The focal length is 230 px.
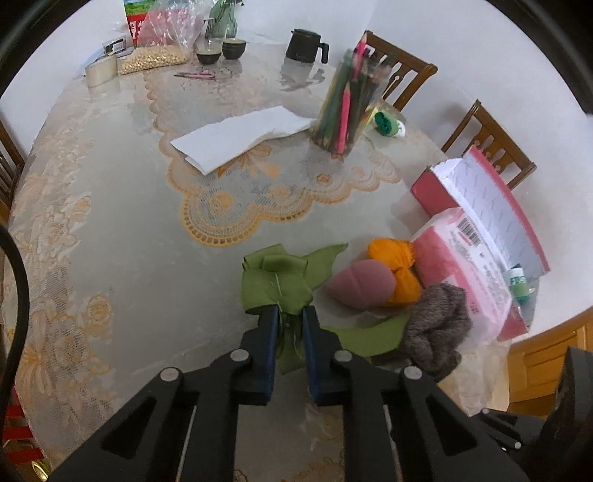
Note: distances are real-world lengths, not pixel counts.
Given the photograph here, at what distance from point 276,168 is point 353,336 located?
0.606 ft

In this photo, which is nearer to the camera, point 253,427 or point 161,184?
point 253,427

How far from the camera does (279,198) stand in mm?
216

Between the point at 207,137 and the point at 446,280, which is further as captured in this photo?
the point at 207,137

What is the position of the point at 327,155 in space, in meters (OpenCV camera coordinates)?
(0.051, -0.125, 0.269)

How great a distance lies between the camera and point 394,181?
0.28 metres

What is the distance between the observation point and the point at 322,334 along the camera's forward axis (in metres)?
0.09

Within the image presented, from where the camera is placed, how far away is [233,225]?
0.624ft

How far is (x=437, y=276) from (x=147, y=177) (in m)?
0.31

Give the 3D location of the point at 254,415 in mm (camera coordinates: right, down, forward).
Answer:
(-22, 111, 126)

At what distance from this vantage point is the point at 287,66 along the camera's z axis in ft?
1.45

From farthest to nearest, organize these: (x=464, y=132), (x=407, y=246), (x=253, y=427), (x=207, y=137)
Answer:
(x=464, y=132), (x=207, y=137), (x=407, y=246), (x=253, y=427)

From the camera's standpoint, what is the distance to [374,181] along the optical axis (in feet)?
0.88

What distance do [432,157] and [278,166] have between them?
1.177ft

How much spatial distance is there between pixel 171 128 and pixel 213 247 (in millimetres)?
190

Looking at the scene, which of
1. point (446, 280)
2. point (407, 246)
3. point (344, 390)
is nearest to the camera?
point (344, 390)

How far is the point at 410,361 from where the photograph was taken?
120 millimetres

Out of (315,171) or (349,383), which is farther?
(315,171)

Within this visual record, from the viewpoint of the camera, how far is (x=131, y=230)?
0.540 feet

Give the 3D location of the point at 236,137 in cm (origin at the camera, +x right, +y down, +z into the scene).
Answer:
(-5.6, -13.0, 22.8)

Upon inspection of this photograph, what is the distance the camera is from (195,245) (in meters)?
0.17

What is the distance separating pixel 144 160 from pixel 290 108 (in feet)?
0.78

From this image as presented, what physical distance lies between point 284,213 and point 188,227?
8.8 cm
